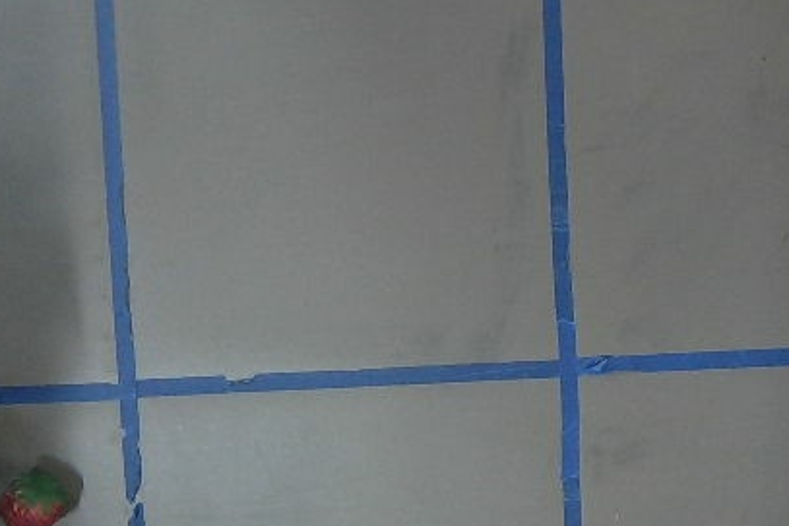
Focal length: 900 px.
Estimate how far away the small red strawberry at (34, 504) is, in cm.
46.6
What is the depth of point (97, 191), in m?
0.488
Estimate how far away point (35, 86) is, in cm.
48.4
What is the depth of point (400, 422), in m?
0.499
